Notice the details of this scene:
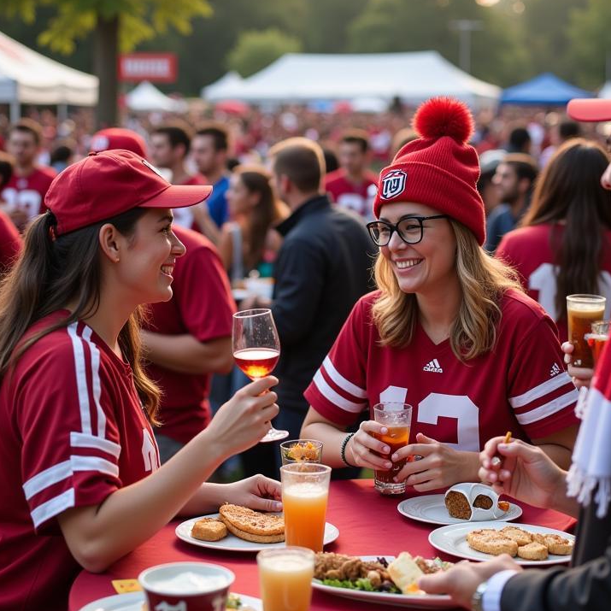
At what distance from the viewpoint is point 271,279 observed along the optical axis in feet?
27.0

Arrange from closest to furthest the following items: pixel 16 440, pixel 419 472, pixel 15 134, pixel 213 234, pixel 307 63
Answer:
1. pixel 16 440
2. pixel 419 472
3. pixel 213 234
4. pixel 15 134
5. pixel 307 63

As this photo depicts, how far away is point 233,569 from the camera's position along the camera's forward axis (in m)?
2.72

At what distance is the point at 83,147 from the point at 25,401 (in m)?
24.8

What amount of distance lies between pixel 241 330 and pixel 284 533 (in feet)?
1.93

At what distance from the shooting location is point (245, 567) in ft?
8.98

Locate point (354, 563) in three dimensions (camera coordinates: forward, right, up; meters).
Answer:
(2.52, 0.12, -0.63)

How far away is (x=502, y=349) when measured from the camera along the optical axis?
3443 mm

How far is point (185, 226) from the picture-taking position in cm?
868

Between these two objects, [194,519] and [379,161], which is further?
[379,161]

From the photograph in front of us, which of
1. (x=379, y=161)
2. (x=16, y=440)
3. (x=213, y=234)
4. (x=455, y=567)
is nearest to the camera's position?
(x=455, y=567)

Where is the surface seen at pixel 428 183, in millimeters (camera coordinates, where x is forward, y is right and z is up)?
(3540, 426, 423)

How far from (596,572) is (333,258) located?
435cm

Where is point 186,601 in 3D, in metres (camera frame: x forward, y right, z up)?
(2.07, -0.24, -0.60)

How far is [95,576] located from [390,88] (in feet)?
137

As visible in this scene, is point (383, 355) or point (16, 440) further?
point (383, 355)

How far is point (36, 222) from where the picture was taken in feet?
9.44

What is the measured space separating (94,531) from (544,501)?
1178mm

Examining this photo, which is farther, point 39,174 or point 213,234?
point 39,174

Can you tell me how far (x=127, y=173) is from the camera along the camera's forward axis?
2.83 metres

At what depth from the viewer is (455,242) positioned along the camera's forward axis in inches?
143

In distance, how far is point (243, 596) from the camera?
8.07 feet

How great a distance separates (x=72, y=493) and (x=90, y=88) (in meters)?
20.0
